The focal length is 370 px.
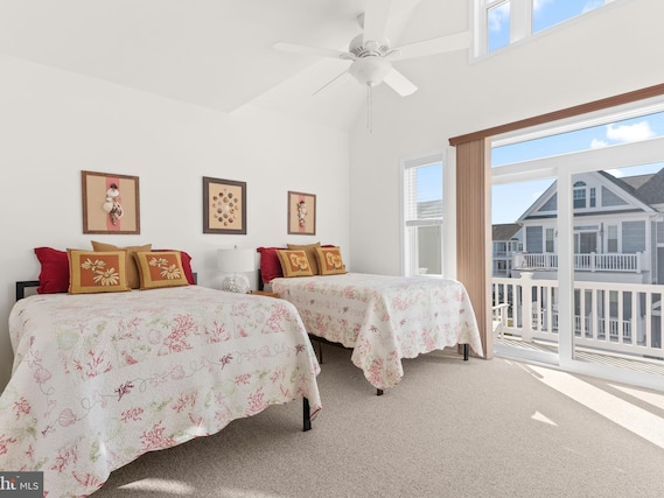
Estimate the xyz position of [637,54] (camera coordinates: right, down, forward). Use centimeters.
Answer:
(230, -147, 274)

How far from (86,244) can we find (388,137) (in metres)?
3.46

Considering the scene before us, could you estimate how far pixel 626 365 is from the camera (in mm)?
3035

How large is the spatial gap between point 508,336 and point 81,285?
4.23 metres

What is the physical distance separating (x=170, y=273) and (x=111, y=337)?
1642 millimetres

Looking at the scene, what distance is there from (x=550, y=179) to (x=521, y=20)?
1.53 m

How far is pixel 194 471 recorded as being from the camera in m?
1.79

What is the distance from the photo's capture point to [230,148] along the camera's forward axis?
4.14 metres

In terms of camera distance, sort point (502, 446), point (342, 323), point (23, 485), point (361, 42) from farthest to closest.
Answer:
point (342, 323), point (361, 42), point (502, 446), point (23, 485)

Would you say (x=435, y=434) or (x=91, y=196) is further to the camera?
(x=91, y=196)

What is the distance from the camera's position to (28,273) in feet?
9.56

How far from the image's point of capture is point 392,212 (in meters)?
4.68

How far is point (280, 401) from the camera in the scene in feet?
6.76

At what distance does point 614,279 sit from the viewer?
3.15m

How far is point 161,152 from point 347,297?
7.64 feet

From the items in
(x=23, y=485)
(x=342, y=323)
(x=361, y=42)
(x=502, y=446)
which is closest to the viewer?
(x=23, y=485)

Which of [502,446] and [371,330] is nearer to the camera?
[502,446]

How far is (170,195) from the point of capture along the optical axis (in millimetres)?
3696

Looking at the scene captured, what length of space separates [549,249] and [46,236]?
445 cm

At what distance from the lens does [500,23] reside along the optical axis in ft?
12.0

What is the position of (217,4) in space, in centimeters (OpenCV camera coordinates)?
(-79, -170, 256)

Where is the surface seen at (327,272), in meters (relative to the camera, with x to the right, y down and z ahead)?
(-0.05, 0.27, 4.24)

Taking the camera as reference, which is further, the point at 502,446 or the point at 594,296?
the point at 594,296
